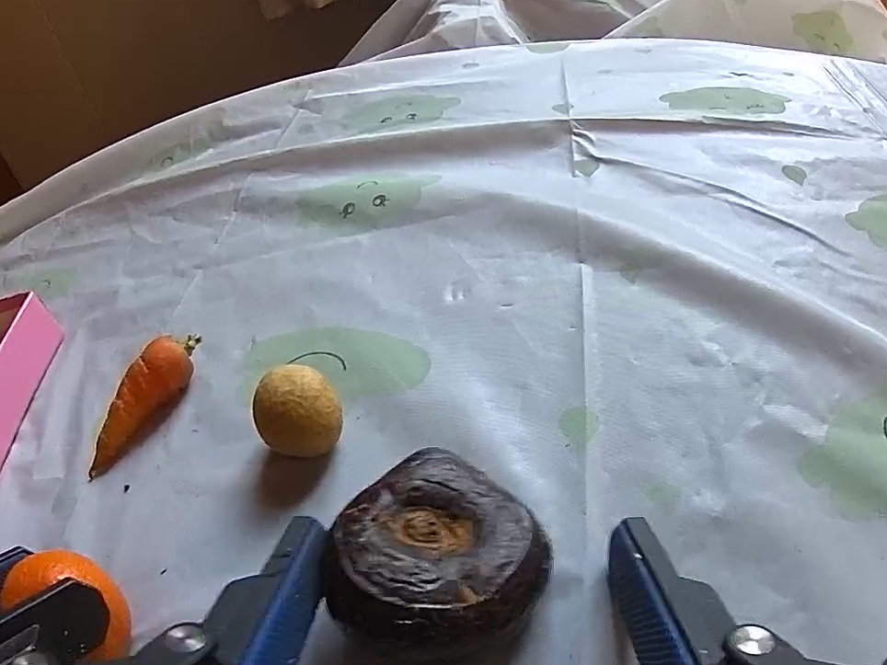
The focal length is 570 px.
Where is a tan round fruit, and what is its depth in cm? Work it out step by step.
Position in the image: (294, 406)
Edges: (297, 364), (297, 456)
Size in the image = 456 - 364 = 92 px
True size: about 2.5 cm
Depth = focal length * true size / size in the image = 570 * 2.5 / 92 = 15.5 cm
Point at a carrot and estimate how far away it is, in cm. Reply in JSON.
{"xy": [156, 377], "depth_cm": 17.4}
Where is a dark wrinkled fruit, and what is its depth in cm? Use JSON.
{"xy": [437, 560], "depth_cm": 10.4}
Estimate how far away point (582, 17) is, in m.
0.545
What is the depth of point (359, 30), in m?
0.969
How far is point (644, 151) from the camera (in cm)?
22.5
